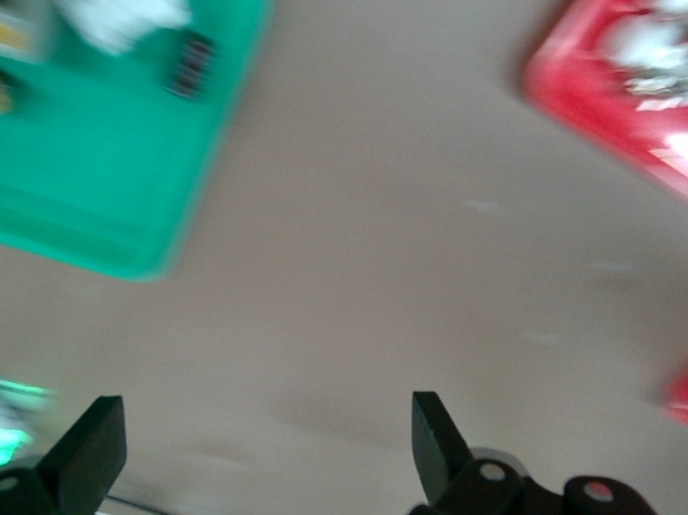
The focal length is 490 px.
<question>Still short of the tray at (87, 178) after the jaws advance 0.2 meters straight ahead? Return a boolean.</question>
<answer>true</answer>
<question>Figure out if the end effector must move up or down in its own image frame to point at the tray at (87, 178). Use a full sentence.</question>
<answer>Per the wrist feed, pointing the jaws at the tray at (87, 178) needs a move up.</answer>
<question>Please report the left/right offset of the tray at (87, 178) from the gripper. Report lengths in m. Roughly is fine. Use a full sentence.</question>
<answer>To line the gripper up with the tray at (87, 178), it needs to move 0.20 meters to the left.</answer>
